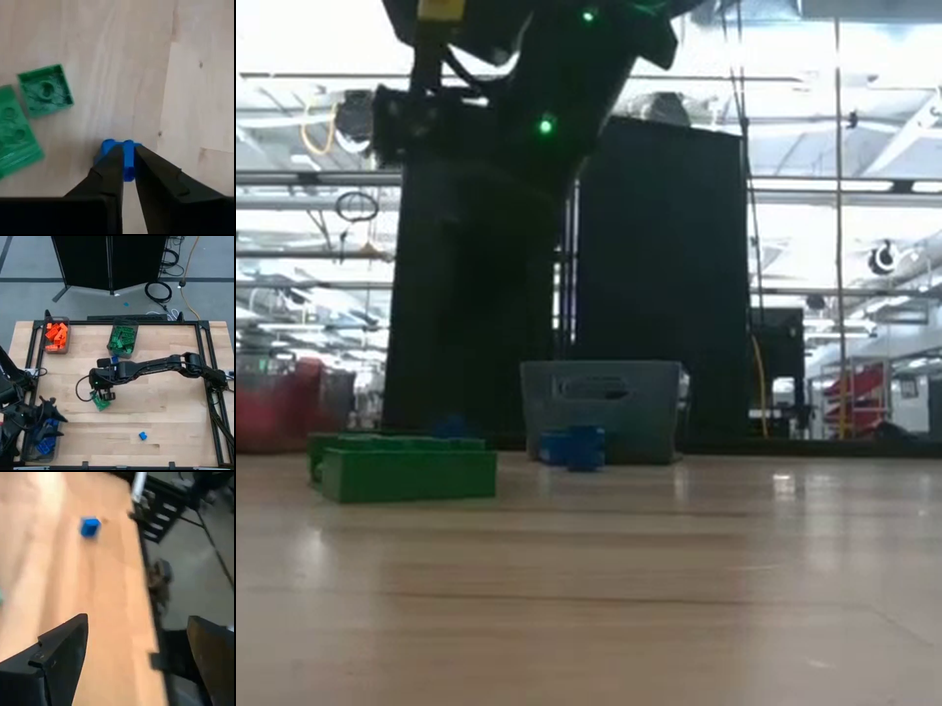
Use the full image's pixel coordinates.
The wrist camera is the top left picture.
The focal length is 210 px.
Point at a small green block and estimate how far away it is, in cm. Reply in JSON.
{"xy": [46, 92], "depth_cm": 15.2}
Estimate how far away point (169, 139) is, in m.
0.20
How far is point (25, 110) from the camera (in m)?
0.16
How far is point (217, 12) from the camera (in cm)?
22.5
